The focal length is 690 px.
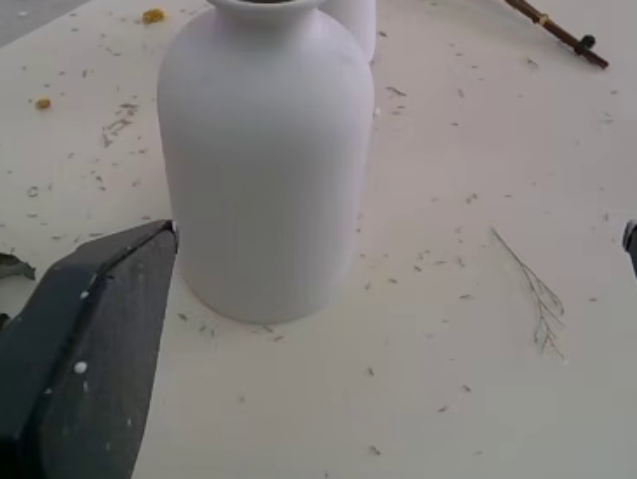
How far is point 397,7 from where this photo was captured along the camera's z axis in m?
0.449

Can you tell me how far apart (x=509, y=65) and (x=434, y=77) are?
0.169 ft

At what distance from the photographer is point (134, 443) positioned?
8.6 centimetres

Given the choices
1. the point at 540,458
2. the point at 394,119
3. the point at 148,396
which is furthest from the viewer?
the point at 394,119

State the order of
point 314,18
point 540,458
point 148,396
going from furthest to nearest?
point 540,458
point 314,18
point 148,396

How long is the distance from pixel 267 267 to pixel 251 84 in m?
0.075

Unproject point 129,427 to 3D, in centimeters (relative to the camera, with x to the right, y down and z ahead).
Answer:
(-2.3, 2.3, 8.5)

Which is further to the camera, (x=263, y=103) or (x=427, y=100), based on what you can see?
(x=427, y=100)

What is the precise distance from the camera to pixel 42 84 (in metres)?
0.374

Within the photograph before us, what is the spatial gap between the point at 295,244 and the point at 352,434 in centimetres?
7.2

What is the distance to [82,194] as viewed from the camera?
0.321 m

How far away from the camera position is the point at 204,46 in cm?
21.1

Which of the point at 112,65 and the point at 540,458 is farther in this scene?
the point at 112,65

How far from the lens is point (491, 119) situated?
0.380 metres

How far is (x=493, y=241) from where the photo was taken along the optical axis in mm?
320

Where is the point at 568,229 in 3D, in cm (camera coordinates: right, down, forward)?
(12.0, -0.5, 32.8)

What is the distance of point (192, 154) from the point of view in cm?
22.5

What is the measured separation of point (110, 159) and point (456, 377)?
193mm

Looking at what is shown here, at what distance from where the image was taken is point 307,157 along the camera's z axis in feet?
0.743

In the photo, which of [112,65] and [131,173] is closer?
[131,173]

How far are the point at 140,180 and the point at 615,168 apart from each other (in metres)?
0.244

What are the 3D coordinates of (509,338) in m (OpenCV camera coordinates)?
(0.078, 0.041, 0.285)

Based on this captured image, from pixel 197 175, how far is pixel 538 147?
211 mm
